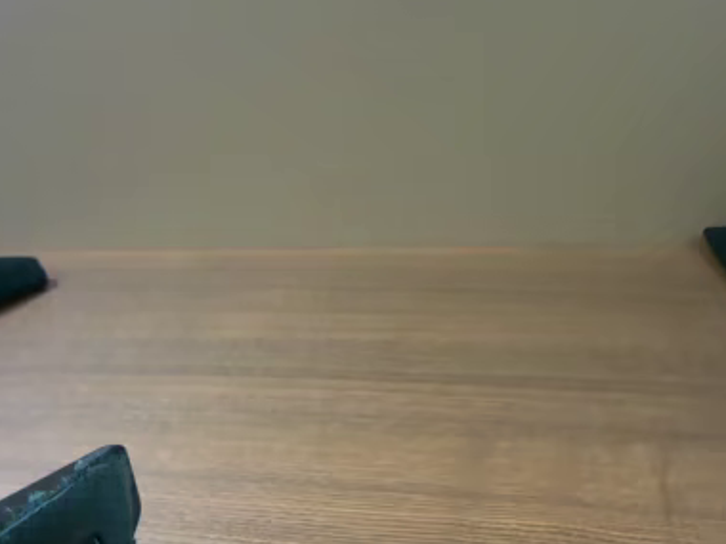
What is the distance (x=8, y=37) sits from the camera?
0.654 metres

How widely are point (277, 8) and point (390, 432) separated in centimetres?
39.8

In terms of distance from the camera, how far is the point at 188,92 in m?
0.635

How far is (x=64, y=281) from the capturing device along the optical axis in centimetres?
68.0

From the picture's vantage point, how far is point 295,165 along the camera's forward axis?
0.643 metres

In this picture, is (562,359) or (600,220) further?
(600,220)

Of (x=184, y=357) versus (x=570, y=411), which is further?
(x=184, y=357)

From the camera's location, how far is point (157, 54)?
24.57 inches

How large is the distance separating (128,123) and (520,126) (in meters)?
0.398

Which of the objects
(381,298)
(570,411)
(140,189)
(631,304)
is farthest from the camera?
(140,189)

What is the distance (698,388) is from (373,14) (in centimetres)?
41.2

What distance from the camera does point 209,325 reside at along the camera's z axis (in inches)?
21.82

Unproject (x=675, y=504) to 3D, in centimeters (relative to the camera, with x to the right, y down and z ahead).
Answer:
(16.4, 12.3, 30.9)

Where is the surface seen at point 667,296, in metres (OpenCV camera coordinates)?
(0.256, 0.021, 0.492)

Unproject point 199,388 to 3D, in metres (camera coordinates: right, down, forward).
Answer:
(-0.116, 0.084, 0.472)

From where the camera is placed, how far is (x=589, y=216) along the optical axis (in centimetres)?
59.2

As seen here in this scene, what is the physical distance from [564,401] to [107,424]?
0.307 m

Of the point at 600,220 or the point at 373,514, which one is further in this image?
the point at 600,220

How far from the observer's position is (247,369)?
48.3cm

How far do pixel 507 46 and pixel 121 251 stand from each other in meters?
0.479

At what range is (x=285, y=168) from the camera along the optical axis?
2.126 ft

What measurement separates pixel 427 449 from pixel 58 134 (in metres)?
0.538

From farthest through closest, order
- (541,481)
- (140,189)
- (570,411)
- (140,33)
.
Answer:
1. (140,189)
2. (140,33)
3. (570,411)
4. (541,481)
